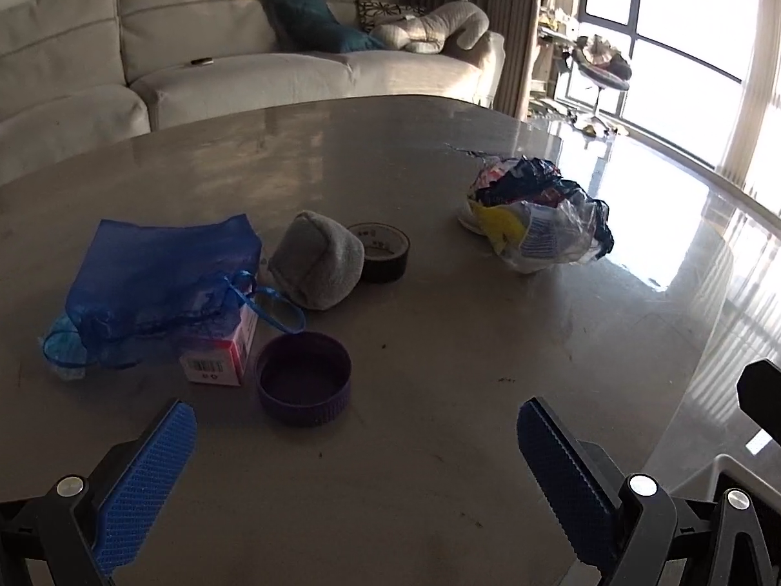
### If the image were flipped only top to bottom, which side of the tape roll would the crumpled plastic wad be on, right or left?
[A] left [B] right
B

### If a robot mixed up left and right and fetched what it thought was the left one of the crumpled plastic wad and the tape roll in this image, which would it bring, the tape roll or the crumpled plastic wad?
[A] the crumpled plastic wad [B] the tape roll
A

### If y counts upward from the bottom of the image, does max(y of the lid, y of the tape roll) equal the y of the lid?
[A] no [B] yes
A

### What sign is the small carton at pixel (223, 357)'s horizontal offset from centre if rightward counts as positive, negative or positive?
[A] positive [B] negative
B

